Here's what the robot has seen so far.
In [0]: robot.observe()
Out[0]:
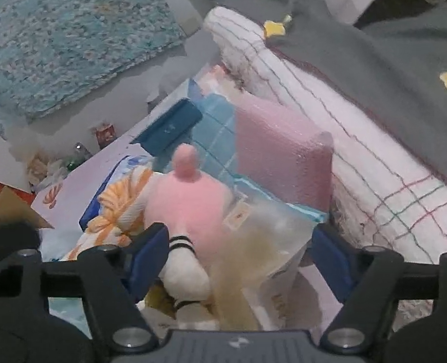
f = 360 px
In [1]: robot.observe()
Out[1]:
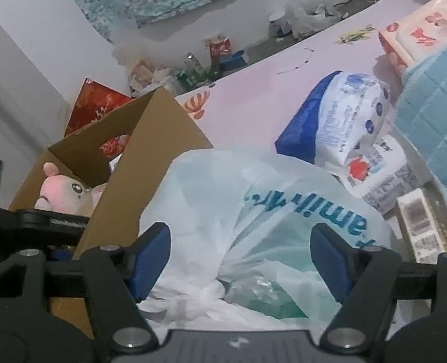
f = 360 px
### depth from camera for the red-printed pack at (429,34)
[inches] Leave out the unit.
13.5

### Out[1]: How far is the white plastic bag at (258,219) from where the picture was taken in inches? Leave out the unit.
10.8

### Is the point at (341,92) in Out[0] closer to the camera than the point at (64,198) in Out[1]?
Yes

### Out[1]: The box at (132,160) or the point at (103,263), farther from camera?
box at (132,160)

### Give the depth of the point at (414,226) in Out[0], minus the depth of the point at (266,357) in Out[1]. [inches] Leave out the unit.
5.1

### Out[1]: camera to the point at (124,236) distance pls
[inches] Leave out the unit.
13.5

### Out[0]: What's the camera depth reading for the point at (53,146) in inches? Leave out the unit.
72.8

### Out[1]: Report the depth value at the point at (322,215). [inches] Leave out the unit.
10.1

